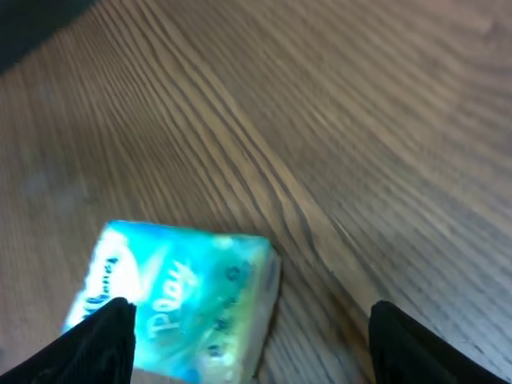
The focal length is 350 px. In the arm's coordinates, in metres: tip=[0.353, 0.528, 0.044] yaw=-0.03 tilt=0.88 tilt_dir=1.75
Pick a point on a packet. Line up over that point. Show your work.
Packet: pixel (178, 299)
Spot straight below the gripper: (287, 326)
Offset right in the picture ≈ -0.034 m
Offset up in the picture ≈ 0.008 m
Picture right, in the arm's axes = (cos(yaw), sin(yaw)) = (cos(-0.03), sin(-0.03)) = (1.000, -0.030)
Picture up, in the arm's axes = (-sin(yaw), cos(yaw)) = (0.030, 1.000)
Move = offset right × picture right + offset up × picture up = -0.034 × (1.000, -0.030) + 0.008 × (0.030, 1.000) = (-0.034, 0.009) m
Target = tip + move = (0.353, 0.528) + (-0.034, 0.009) = (0.319, 0.537) m
Length of the move = √((-0.034)² + 0.009²) = 0.035 m
Already lined up (within 0.02 m)? 0.035 ≥ 0.02, so no
